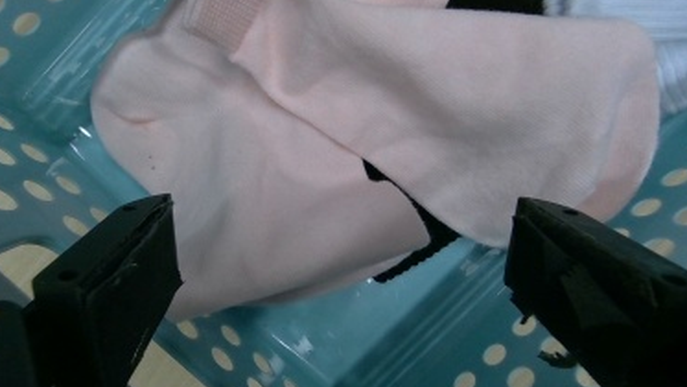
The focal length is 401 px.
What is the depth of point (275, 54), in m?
0.128
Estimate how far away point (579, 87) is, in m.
0.117
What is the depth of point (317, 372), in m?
0.166
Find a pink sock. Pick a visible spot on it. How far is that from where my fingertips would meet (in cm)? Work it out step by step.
Where the fingertips would meet: at (339, 221), depth ≈ 11.4 cm
Pink sock: at (302, 159), depth ≈ 13.6 cm
Forward = object depth - fingertip depth = 13.6 - 11.4 = 2.2 cm
Right of the fingertips ≈ -1.1 cm
Down from the fingertips ≈ -2.0 cm
Straight-line distance = √(forward² + right² + down²) = √(2.2² + (-1.1)² + (-2.0)²) = 3.2 cm
